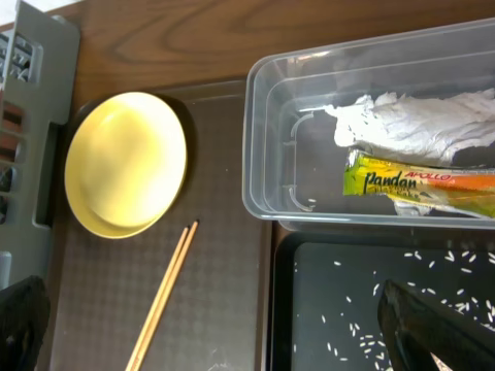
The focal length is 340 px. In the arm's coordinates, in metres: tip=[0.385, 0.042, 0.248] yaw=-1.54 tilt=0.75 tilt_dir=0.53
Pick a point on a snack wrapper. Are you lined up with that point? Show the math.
Snack wrapper: at (482, 192)
Spot straight below the gripper: (318, 271)
Gap right in the image ≈ 0.131 m
Gap up in the image ≈ 0.065 m
Image right, in the arm's axes = (cos(yaw), sin(yaw)) = (cos(-1.54), sin(-1.54)) = (0.031, -1.000)
Image up, in the arm's axes = (-sin(yaw), cos(yaw)) = (1.000, 0.031)
Move = gap right * image right + gap up * image up = 0.131 * (0.031, -1.000) + 0.065 * (1.000, 0.031) = (0.069, -0.129) m
New position = tip + move = (0.385, 0.042) + (0.069, -0.129) = (0.454, -0.087) m
Distance to move = sqrt(0.069^2 + (-0.129)^2) = 0.146 m
Lined up (within 0.02 m)? 0.146 >= 0.02, so no
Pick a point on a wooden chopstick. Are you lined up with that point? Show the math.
Wooden chopstick: at (172, 272)
Spot straight below the gripper: (318, 271)
Gap right in the image ≈ -0.158 m
Gap up in the image ≈ -0.004 m
Image right, in the arm's axes = (cos(yaw), sin(yaw)) = (cos(-1.54), sin(-1.54)) = (0.031, -1.000)
Image up, in the arm's axes = (-sin(yaw), cos(yaw)) = (1.000, 0.031)
Move = gap right * image right + gap up * image up = -0.158 * (0.031, -1.000) + (-0.004) * (1.000, 0.031) = (-0.009, 0.158) m
New position = tip + move = (0.385, 0.042) + (-0.009, 0.158) = (0.376, 0.200) m
Distance to move = sqrt((-0.009)^2 + 0.158^2) = 0.158 m
Lined up (within 0.02 m)? 0.158 >= 0.02, so no
